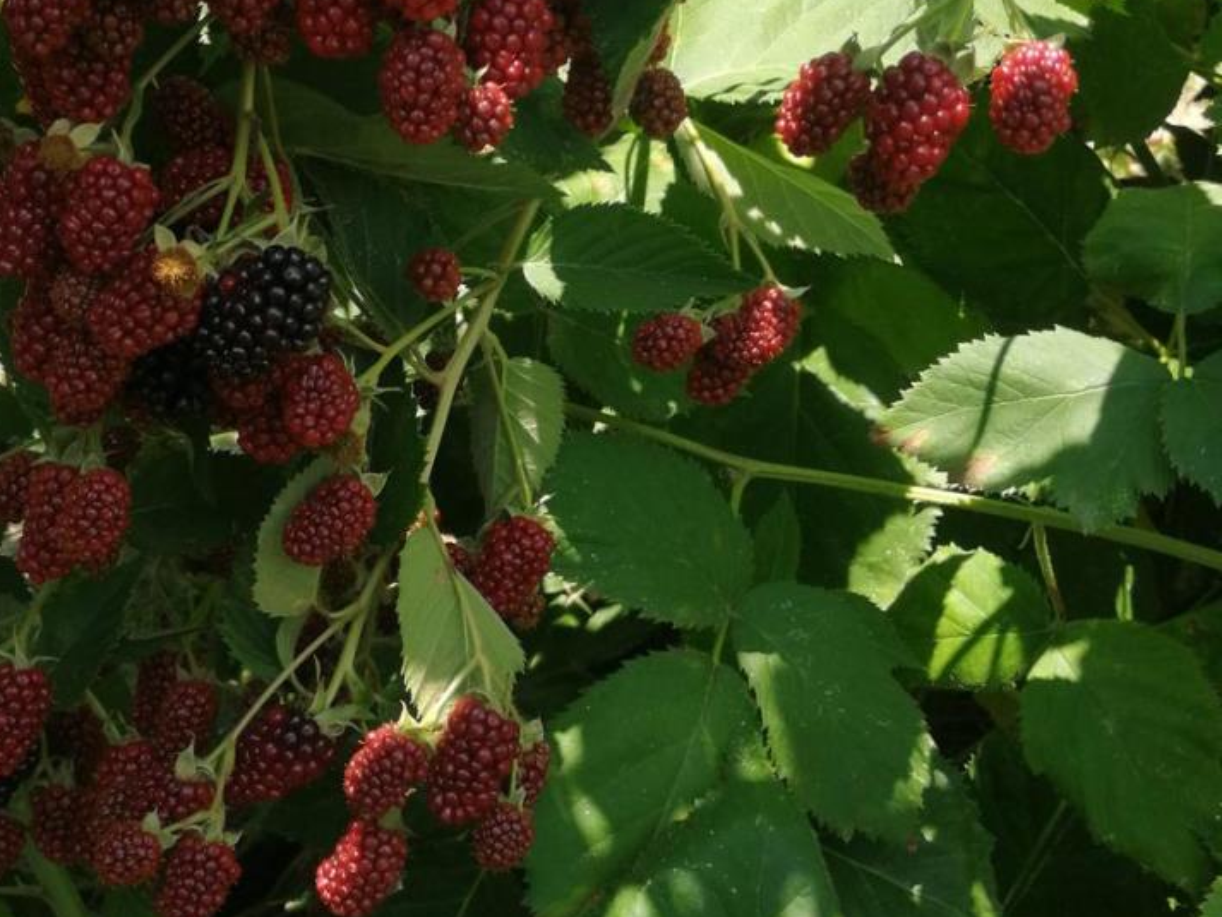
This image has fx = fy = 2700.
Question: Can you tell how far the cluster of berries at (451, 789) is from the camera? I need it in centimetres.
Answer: 39.4

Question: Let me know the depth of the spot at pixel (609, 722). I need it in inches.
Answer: 16.7

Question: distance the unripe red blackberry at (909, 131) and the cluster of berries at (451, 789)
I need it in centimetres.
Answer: 11.6

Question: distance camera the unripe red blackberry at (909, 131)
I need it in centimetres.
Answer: 38.9

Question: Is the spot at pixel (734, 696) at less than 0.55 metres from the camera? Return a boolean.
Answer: true

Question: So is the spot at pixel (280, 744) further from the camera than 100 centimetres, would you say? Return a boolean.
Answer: false

